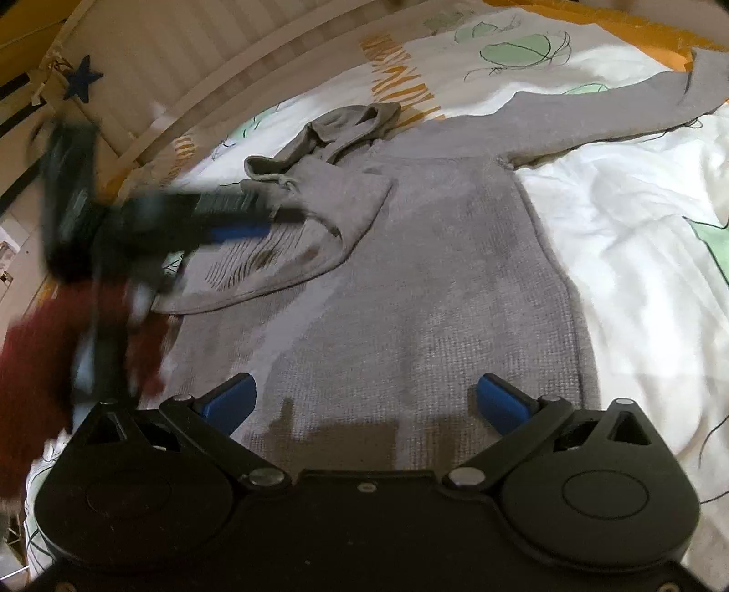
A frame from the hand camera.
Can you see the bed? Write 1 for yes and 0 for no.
1
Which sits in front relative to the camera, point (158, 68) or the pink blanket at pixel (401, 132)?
There isn't a pink blanket in this view.
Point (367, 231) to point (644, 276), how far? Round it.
8 inches
